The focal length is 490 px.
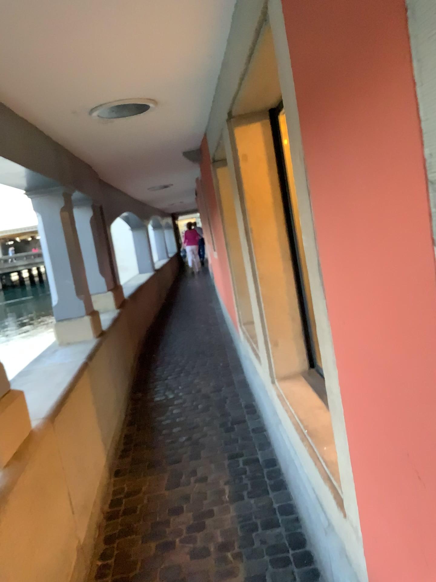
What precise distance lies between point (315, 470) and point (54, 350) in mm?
2175

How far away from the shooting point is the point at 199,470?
2818 millimetres

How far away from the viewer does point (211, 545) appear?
215 centimetres

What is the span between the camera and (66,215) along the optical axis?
352 cm

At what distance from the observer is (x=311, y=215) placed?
1147 mm

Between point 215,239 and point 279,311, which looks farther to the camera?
point 215,239

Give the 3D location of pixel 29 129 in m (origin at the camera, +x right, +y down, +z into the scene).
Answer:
(-0.98, -0.81, 2.54)

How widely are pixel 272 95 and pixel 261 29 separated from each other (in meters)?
0.49

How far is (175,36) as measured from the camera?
176 cm

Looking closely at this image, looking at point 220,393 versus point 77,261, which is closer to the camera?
point 77,261

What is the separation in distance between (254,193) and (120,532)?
5.89 ft

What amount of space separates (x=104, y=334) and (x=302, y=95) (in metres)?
3.25

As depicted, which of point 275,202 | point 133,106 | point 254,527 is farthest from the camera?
point 133,106

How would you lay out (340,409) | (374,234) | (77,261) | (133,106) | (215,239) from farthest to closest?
(215,239) > (77,261) > (133,106) > (340,409) > (374,234)

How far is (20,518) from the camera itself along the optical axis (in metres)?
1.53

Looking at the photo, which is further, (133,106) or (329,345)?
(133,106)

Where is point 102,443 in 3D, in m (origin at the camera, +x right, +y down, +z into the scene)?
(-0.68, 0.94, 2.89)

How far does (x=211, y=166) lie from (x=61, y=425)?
101 inches

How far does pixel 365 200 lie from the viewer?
2.60ft

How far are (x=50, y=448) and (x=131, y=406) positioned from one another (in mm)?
2155

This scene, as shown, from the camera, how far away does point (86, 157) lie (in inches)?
152

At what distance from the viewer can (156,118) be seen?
2975 mm

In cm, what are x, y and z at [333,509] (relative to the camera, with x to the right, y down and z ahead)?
(37, 71, 154)
